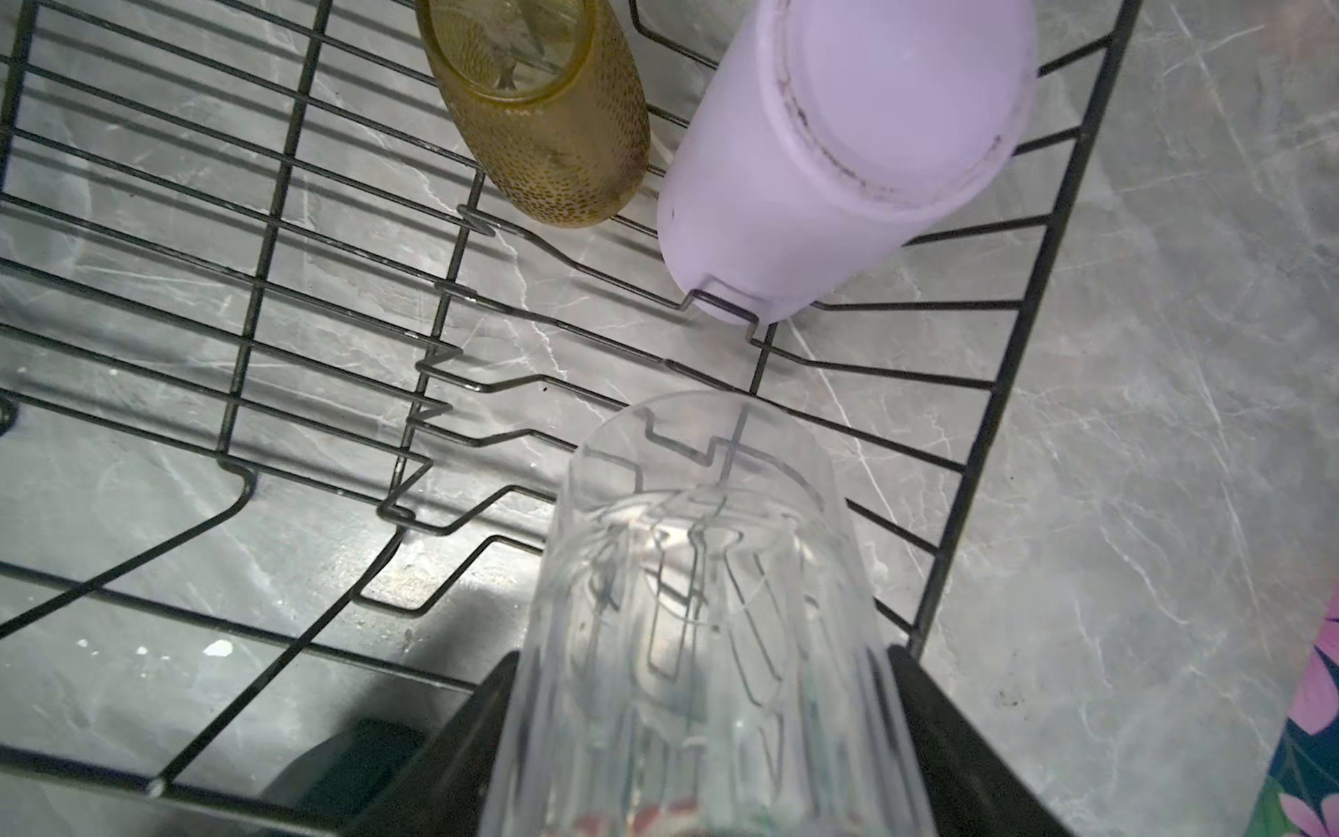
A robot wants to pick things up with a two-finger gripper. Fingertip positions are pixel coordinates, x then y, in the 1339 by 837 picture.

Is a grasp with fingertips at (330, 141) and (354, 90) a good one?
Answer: Yes

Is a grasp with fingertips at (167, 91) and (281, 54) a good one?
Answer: No

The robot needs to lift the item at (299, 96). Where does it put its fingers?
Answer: [[259, 117], [273, 56]]

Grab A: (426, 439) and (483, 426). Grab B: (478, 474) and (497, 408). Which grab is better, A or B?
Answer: B

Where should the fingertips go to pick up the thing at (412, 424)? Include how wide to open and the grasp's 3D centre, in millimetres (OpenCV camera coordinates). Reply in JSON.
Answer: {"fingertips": [[447, 460], [456, 404]], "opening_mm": 28, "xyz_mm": [-127, 14, 237]}

